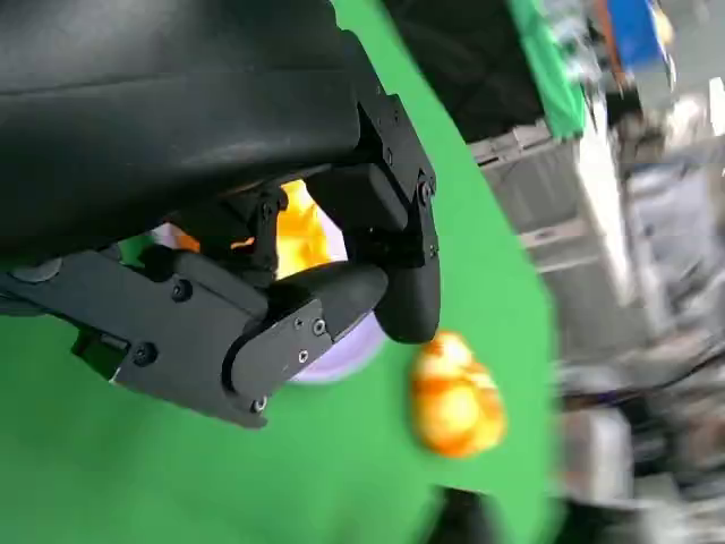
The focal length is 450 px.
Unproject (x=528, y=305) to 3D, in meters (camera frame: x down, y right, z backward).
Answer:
(0.044, 0.221, -0.616)

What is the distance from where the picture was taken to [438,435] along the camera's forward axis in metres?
0.325

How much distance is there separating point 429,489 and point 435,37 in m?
0.861

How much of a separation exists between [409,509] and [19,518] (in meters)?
0.229

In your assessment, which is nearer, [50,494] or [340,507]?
[50,494]

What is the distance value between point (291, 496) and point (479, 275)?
0.348m

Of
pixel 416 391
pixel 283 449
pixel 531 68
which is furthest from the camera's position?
pixel 531 68

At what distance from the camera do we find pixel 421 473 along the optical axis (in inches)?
12.76

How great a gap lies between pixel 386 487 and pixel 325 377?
0.093 meters

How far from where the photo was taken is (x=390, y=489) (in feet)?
0.968

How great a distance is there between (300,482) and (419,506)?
11.8 centimetres

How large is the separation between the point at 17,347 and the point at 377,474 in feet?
0.698

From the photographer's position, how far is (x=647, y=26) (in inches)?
34.65

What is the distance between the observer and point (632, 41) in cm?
90.3

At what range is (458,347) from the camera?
0.375 meters

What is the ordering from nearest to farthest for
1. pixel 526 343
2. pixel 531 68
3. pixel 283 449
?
pixel 283 449, pixel 526 343, pixel 531 68

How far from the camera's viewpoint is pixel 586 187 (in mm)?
1125

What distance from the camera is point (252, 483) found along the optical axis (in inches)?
8.47

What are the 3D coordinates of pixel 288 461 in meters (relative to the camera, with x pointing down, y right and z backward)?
(0.100, -0.043, -0.236)

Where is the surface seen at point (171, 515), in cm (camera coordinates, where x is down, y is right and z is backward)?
(10.0, -8.1, -18.2)

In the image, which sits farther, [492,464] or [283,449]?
[492,464]

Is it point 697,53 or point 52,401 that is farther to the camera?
point 697,53

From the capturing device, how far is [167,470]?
0.186m
